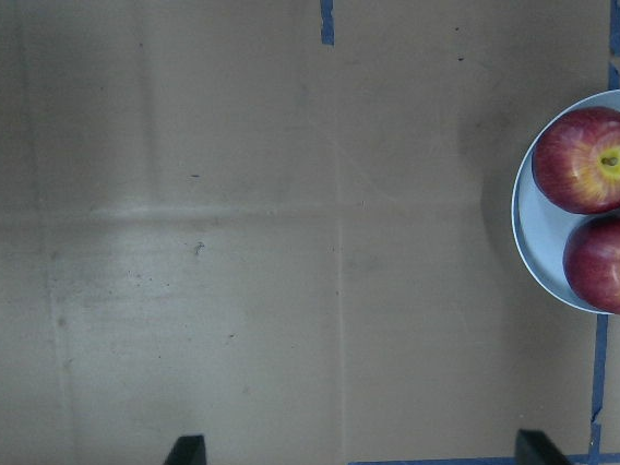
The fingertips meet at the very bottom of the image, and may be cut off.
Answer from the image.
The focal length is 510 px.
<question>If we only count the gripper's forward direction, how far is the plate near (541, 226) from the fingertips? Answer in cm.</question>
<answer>26.6 cm.</answer>
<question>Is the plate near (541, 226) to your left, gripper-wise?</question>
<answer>No.</answer>
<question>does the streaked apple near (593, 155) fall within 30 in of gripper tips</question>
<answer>Yes.</answer>
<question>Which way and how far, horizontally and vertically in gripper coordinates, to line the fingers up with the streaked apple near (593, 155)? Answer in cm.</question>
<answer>Right 17.6 cm, then up 11.2 cm.</answer>
